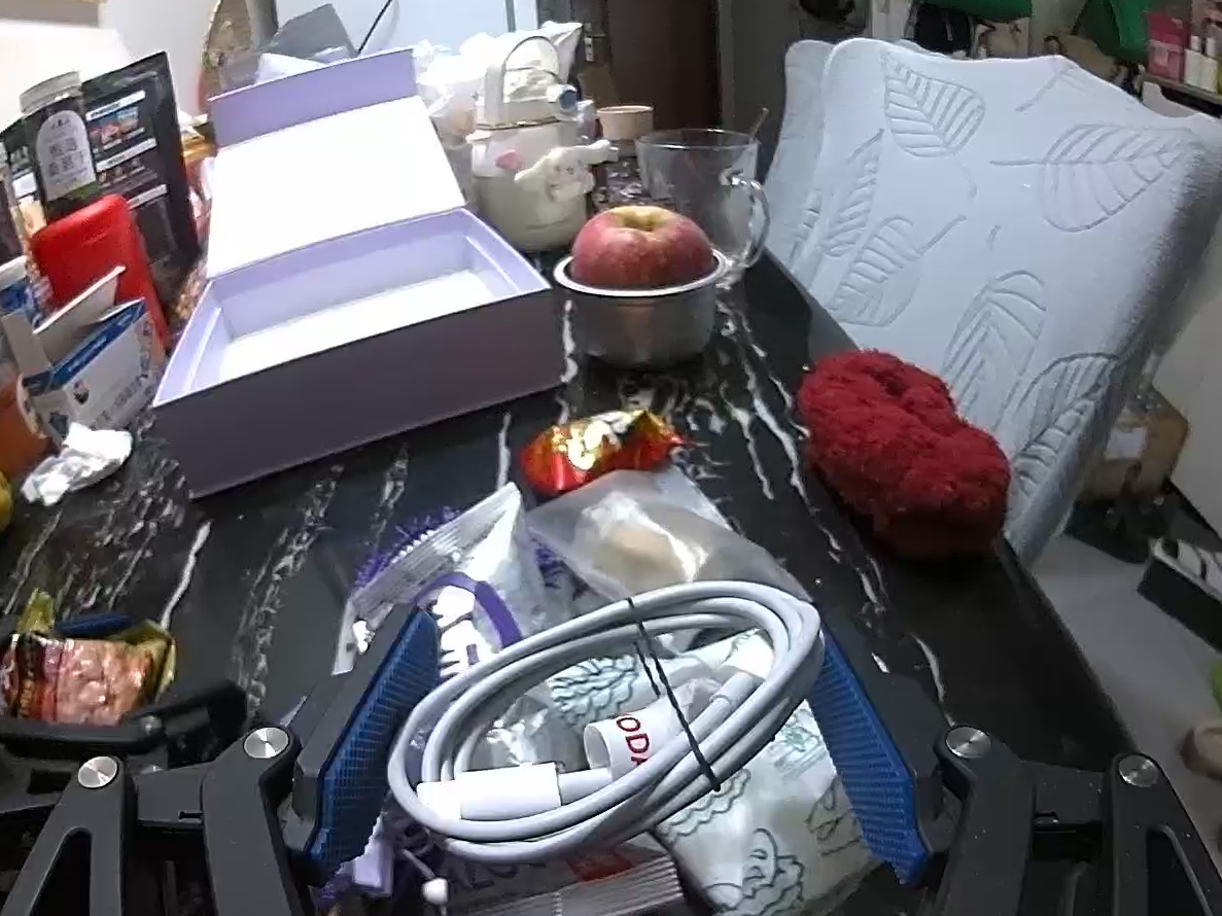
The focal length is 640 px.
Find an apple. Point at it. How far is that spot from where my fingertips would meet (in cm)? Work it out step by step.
Where the fingertips would meet: at (623, 616), depth ≈ 12.9 cm
Apple: at (633, 243), depth ≈ 31.1 cm
Ahead = object depth - fingertip depth = 31.1 - 12.9 = 18.2 cm
Right of the fingertips ≈ 0.7 cm
Down from the fingertips ≈ -13.7 cm
Straight-line distance = √(ahead² + right² + down²) = √(18.2² + 0.7² + (-13.7)²) = 22.8 cm
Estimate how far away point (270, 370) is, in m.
0.273
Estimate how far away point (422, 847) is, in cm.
13.9
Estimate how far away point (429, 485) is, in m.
0.285
